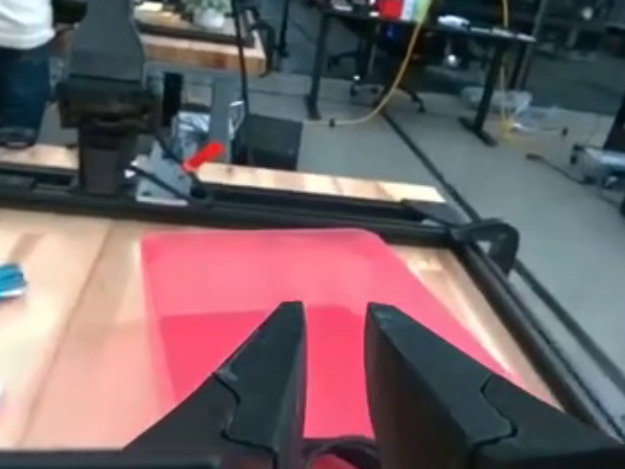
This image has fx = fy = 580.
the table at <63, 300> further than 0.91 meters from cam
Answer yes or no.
No
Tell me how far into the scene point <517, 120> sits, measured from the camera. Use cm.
Approximately 499.8 centimeters
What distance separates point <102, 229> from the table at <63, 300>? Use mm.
Approximately 122 millimeters
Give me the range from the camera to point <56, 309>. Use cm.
Approximately 42.0 centimeters
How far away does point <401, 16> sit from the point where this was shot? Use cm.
Approximately 430.8 centimeters
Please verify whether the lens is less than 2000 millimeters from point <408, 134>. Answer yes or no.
No
